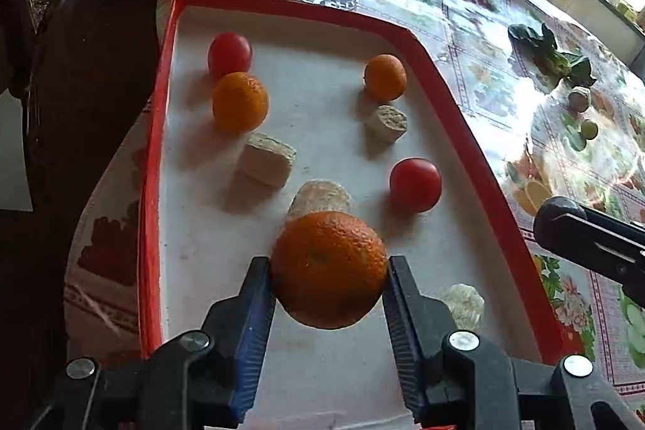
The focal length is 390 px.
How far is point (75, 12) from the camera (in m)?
0.294
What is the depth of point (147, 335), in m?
0.117
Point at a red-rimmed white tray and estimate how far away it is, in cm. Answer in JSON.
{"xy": [327, 406], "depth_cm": 14.8}
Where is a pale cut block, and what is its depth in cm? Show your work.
Position in the image: (268, 159)
Edges: (242, 148), (290, 171)
Size in pixels = √((290 − 242)² + (171 − 148)²) = 53 px
Real size ≈ 2.7 cm
Depth = focal length × real size / size in pixels = 390 × 2.7 / 53 = 19.9 cm
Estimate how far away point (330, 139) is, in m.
0.250
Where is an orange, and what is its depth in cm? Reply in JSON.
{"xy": [327, 261], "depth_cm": 10.4}
